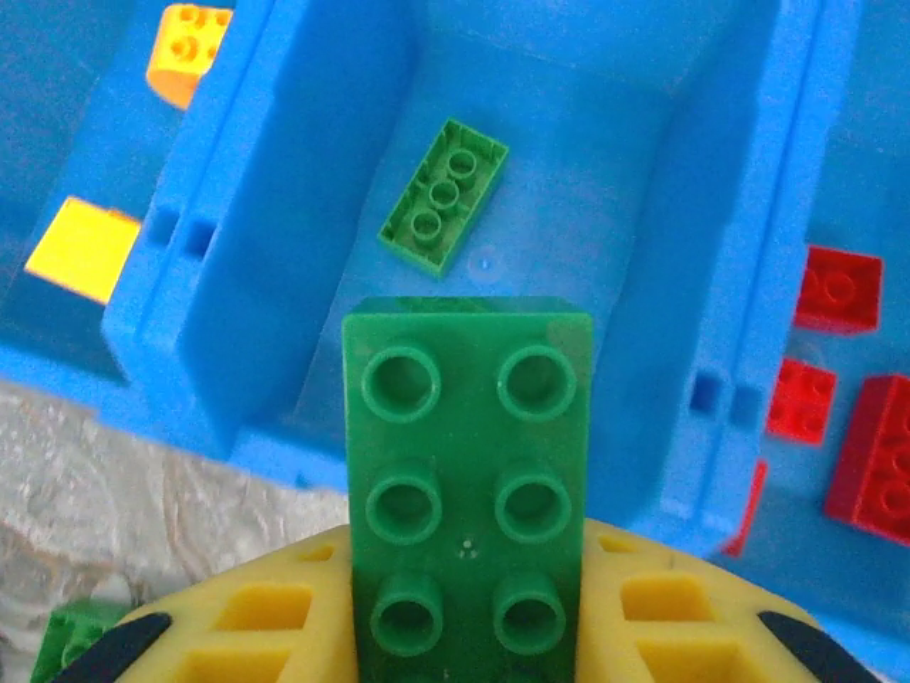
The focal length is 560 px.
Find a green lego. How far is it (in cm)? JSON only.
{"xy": [469, 390], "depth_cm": 7.2}
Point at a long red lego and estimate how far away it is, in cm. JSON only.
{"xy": [842, 281], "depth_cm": 23.5}
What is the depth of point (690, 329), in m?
0.152
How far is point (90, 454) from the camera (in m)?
0.255
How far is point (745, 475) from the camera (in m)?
0.139
